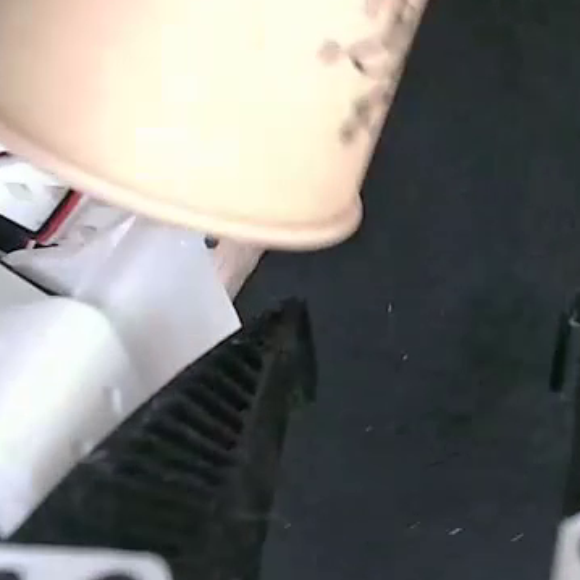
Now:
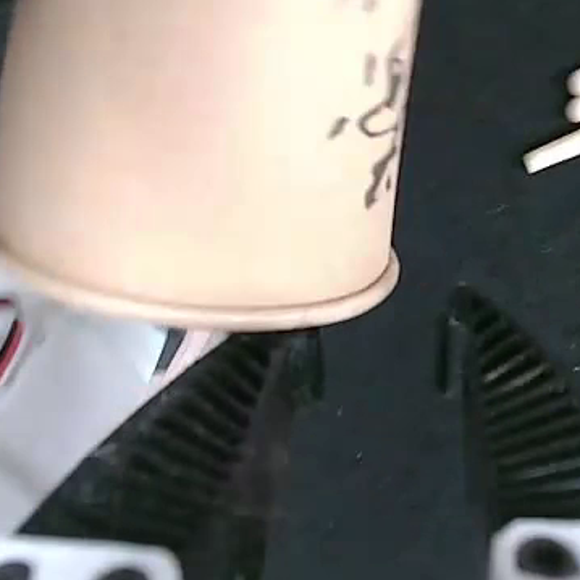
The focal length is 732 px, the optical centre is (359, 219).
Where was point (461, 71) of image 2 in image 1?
out of view
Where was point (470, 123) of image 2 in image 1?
out of view
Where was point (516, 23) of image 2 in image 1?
out of view
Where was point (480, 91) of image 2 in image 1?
out of view
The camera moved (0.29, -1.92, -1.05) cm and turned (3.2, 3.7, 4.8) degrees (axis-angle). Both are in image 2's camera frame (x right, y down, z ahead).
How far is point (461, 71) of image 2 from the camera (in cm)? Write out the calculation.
Match in image 1: out of view, so can't triangulate
Depth by eye ~ 15.7 cm
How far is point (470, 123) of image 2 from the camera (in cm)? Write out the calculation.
Match in image 1: out of view, so can't triangulate
Depth by eye ~ 16.3 cm
